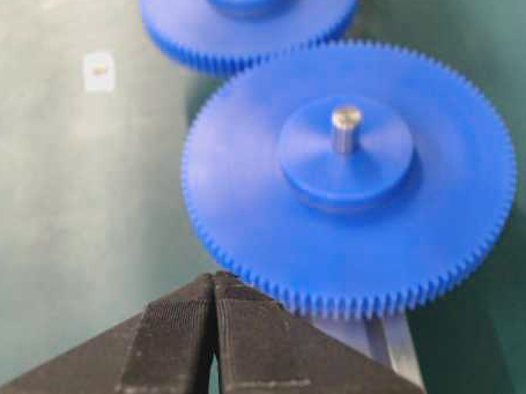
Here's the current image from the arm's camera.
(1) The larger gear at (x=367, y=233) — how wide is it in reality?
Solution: around 0.148m
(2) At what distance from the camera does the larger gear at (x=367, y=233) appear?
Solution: around 0.324m
